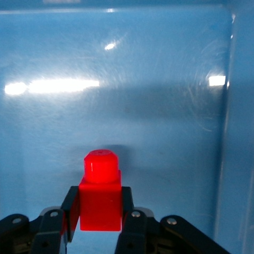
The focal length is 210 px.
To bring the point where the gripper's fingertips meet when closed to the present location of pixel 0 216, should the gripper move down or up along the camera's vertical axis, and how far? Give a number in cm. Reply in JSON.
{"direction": "down", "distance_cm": 2.4}

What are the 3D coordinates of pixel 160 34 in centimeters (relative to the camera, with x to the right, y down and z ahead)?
(2.7, -7.7, 17.2)

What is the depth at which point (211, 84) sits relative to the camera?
18.0 centimetres

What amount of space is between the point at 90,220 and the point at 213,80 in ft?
0.495

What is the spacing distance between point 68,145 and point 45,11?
0.115 meters

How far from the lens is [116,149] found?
0.610ft

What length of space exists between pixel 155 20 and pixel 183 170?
0.431 feet

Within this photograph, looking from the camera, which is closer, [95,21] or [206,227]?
[95,21]

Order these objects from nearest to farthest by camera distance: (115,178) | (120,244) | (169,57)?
(120,244) < (115,178) < (169,57)

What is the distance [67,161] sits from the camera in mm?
186

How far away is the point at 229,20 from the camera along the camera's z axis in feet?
0.567

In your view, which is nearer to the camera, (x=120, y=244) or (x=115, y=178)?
(x=120, y=244)

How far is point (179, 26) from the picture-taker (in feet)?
0.565

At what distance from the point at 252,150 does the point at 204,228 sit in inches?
3.48

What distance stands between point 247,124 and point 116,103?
0.108 m

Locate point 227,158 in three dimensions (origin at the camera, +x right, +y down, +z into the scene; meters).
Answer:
(0.089, 0.028, 0.186)

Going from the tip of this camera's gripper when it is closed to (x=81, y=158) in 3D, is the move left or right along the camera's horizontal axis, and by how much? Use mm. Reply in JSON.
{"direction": "left", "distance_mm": 20}

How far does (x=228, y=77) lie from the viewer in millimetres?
180

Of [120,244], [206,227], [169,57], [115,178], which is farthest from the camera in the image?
[206,227]

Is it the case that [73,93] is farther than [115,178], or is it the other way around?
[73,93]

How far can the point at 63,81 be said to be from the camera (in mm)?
175

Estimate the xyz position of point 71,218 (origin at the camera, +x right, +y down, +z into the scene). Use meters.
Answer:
(-0.035, 0.058, 0.126)

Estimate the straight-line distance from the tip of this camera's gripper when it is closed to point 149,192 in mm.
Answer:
52

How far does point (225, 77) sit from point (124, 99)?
0.288ft

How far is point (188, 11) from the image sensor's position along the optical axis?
170mm

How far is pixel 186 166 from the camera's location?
0.190m

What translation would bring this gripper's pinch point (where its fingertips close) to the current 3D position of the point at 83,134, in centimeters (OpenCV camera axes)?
(-1.8, -5.7, 2.0)
